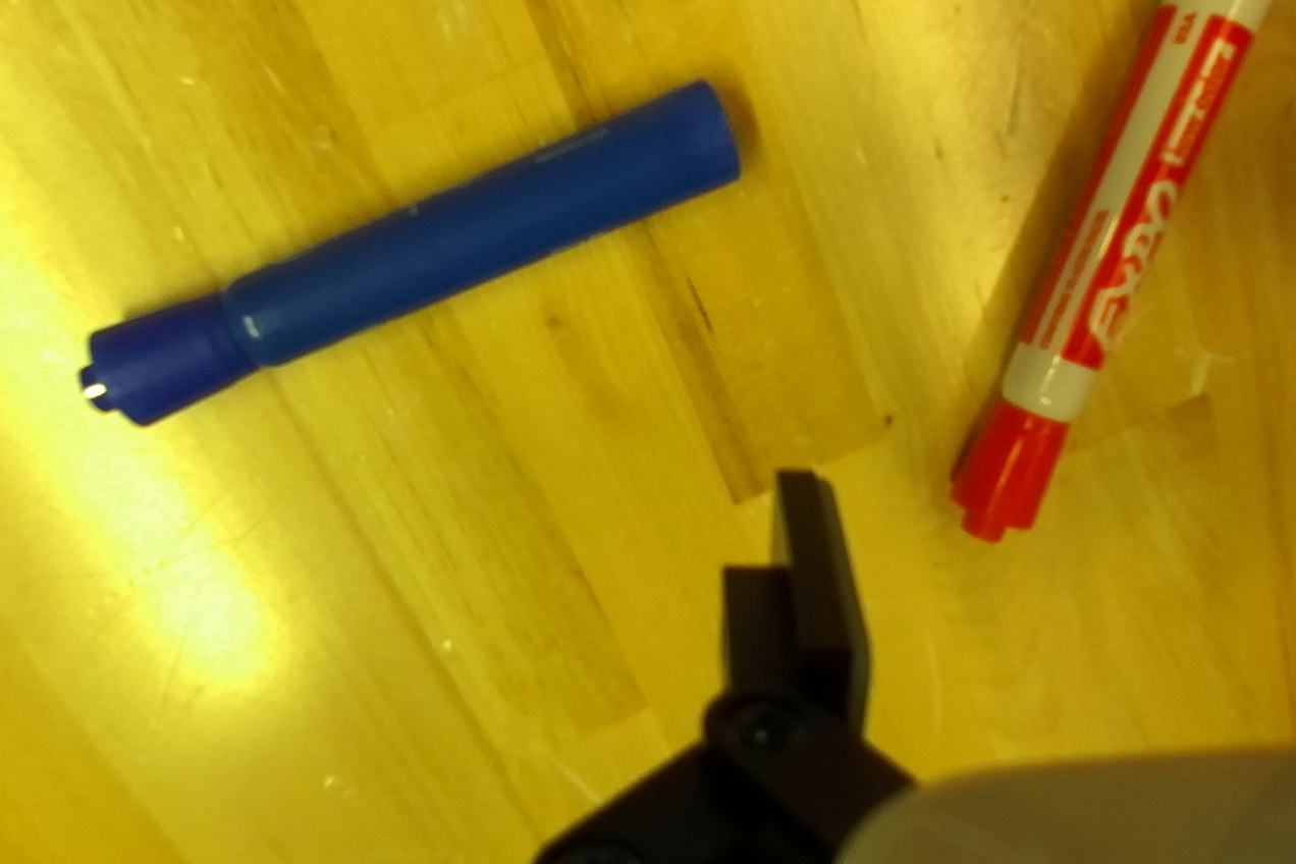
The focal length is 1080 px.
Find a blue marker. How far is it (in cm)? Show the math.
Pixel: (471, 244)
Opposite edges: (85, 394), (730, 124)
Apparent span = sqrt((730 - 85)**2 + (394 - 124)**2) = 699 px
Physical span ~ 11.9 cm
Distance = focal length * physical span / apparent span = 1080 * 11.9 / 699 = 18.4 cm
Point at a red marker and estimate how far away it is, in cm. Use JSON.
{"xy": [1127, 233], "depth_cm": 20.4}
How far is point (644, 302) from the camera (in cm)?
20.9
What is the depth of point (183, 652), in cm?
21.9
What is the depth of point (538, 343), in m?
0.21
